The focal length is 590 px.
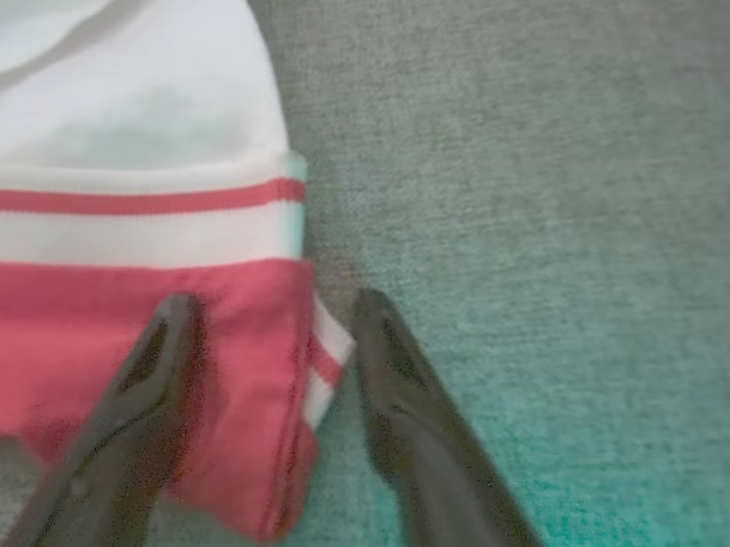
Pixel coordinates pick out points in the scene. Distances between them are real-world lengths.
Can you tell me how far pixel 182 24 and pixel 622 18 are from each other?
0.295ft

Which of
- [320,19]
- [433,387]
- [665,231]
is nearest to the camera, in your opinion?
[433,387]

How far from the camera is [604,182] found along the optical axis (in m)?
0.111

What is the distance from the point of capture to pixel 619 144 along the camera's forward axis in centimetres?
11.5

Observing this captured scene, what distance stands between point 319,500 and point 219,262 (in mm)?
42

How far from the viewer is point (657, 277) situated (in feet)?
0.343

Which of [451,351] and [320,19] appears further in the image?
[320,19]

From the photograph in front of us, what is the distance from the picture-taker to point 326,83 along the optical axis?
121mm

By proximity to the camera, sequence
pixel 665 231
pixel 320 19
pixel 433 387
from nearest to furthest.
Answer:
pixel 433 387, pixel 665 231, pixel 320 19

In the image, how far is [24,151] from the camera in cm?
10.4

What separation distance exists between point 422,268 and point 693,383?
44 mm

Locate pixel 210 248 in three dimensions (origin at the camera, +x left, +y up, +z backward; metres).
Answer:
(0.027, 0.005, -0.102)

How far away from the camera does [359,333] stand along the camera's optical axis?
9.6 cm

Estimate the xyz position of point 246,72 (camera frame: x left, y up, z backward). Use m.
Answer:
(0.023, 0.039, -0.112)

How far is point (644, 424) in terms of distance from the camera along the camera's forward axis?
0.096 m

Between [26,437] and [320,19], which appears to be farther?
[320,19]

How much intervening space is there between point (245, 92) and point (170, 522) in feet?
0.254

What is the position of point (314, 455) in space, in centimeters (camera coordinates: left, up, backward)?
(0.8, -2.9, -9.5)

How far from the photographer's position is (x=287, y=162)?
10.5 centimetres

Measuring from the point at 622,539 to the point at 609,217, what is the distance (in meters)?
0.051

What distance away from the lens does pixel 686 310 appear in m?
0.102

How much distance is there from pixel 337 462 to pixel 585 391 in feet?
0.131
